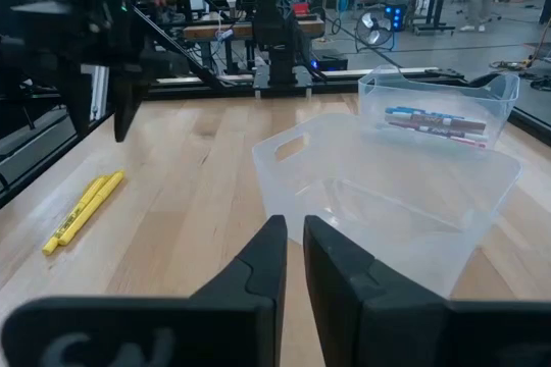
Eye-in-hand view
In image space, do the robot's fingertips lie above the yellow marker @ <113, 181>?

no

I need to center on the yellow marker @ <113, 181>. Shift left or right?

left

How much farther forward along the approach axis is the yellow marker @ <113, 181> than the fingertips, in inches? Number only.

11.6

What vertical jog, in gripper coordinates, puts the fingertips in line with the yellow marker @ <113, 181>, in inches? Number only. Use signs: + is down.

3.5

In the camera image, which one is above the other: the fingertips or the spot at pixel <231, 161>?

the spot at pixel <231, 161>

